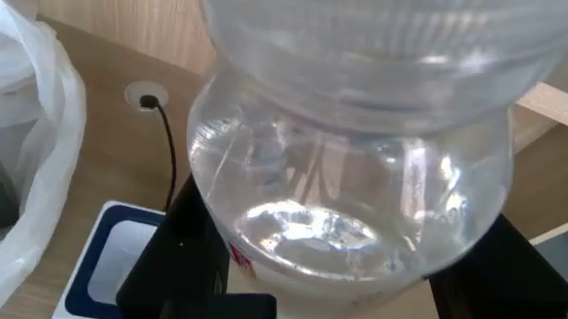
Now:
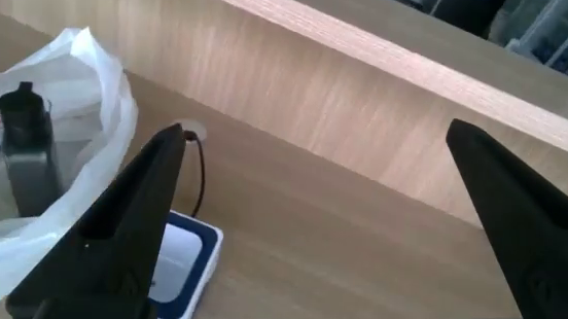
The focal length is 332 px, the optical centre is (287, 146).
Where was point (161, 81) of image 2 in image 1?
[104, 35]
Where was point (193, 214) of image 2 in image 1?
[168, 195]
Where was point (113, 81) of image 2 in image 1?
[46, 54]
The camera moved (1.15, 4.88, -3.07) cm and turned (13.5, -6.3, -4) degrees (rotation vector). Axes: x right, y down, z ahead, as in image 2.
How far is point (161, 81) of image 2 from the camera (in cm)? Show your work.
Same point in image 1: (104, 35)
Lens distortion: small
Corrected for the turn = (104, 35) rotated by (-13.5, 6.3, 4) degrees = (161, 110)
Parallax in y = 110 - 81 = 29 px
Pixels from centre = 110 - 146 = -36 px
Depth = (focal length * move down - pixels from centre * move ahead) / parallax = (332 * 4.88 - (-36) * (-3.07)) / 29 = (1620.16 - 110.52) / 29 = 1509.64 / 29 = 52.1 cm
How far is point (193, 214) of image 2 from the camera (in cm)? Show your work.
Same point in image 1: (168, 195)
Lens distortion: small
Corrected for the turn = (168, 195) rotated by (-13.5, 6.3, 4) degrees = (196, 269)
Parallax in y = 269 - 214 = 55 px
Pixels from centre = 269 - 146 = 123 px
Depth = (focal length * move down - pixels from centre * move ahead) / parallax = (332 * 4.88 - 123 * (-3.07)) / 55 = (1620.16 - (-377.61)) / 55 = 1997.77 / 55 = 36.3 cm
